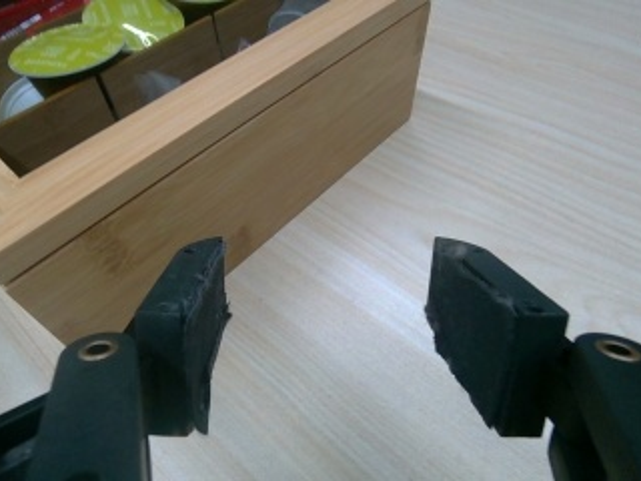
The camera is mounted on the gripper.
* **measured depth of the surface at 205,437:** 167 millimetres.
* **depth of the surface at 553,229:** 230 millimetres.
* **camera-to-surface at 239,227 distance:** 200 millimetres.
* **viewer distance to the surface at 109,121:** 204 millimetres.
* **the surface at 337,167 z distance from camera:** 244 millimetres.
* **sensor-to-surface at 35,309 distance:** 133 millimetres.
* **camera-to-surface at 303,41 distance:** 180 millimetres.
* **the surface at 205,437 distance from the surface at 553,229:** 194 millimetres.
